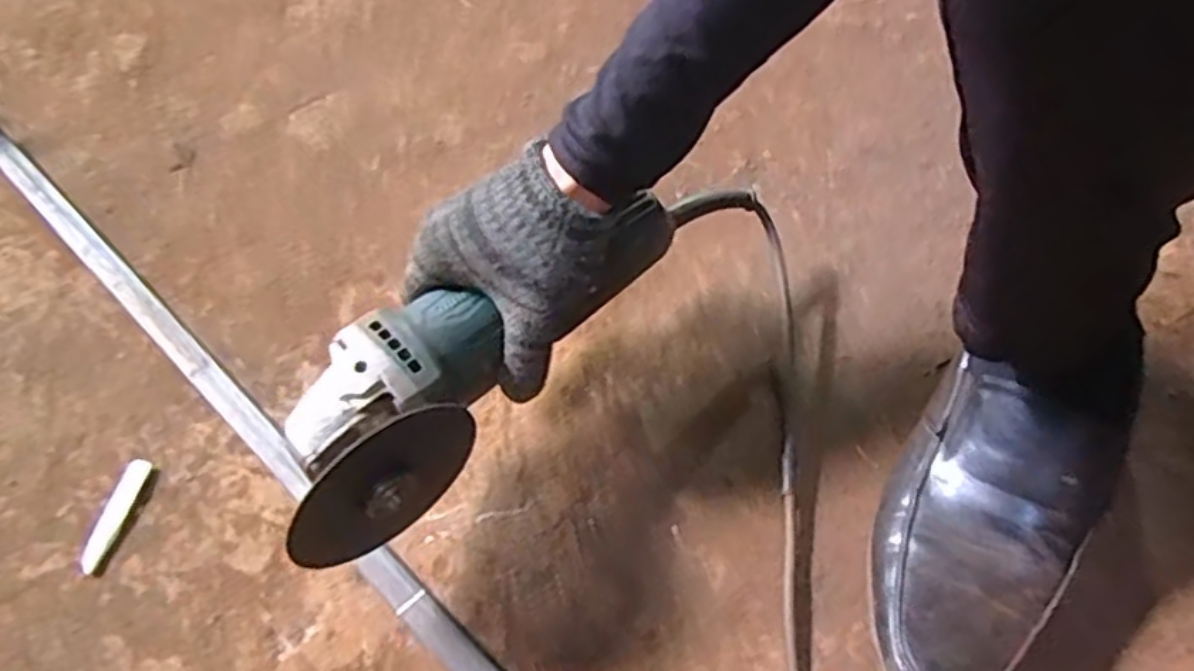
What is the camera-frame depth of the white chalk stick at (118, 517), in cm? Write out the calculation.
Opposite edges: (146, 459), (83, 574)
Actual size across the view: about 7.6 cm
Apparent size = sqrt((146 - 83)^2 + (574 - 459)^2) = 131 px
Focal length: about 850 px
Depth = focal length * actual size / apparent size = 850 * 7.6 / 131 = 49.3 cm
